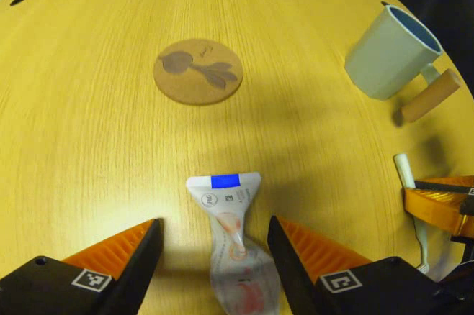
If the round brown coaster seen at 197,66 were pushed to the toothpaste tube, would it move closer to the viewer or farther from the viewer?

closer

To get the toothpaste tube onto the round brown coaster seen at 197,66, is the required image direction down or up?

up

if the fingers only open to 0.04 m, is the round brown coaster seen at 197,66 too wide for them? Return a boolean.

true

